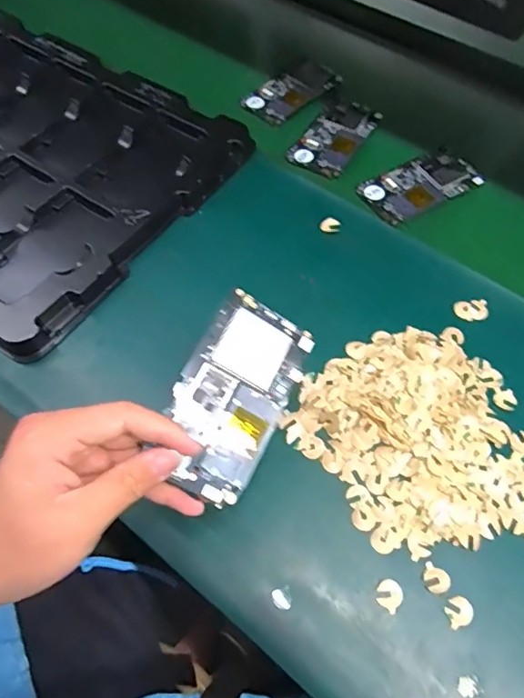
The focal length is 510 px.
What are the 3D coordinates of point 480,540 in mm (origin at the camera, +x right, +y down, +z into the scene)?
(154, 135, 359)

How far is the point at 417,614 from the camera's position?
34.1 cm

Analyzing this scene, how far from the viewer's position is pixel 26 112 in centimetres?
59.9

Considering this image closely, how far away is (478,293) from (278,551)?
286 millimetres

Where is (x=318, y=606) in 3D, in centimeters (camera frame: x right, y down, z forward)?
(3.9, 17.5, 34.7)

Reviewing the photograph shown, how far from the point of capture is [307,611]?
34.5cm

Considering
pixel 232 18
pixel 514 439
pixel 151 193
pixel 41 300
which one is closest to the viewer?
pixel 514 439

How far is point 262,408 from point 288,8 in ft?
2.455

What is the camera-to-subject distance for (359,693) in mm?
322

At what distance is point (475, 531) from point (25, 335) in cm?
38.0

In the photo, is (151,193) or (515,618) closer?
(515,618)

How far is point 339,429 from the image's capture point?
39.8cm

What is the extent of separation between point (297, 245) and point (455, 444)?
240 mm

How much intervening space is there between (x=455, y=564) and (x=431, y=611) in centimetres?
3.5

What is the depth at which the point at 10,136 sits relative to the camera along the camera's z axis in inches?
23.25

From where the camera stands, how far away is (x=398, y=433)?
1.291 feet

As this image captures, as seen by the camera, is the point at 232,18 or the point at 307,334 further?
the point at 232,18

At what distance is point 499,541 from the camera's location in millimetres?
360

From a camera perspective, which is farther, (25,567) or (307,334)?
(307,334)

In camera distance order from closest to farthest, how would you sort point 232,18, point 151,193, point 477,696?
point 477,696 → point 151,193 → point 232,18

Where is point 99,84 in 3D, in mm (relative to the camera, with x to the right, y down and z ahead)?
(-187, -305, 591)

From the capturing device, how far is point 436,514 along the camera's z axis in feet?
1.203

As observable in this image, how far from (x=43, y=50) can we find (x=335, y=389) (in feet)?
1.804
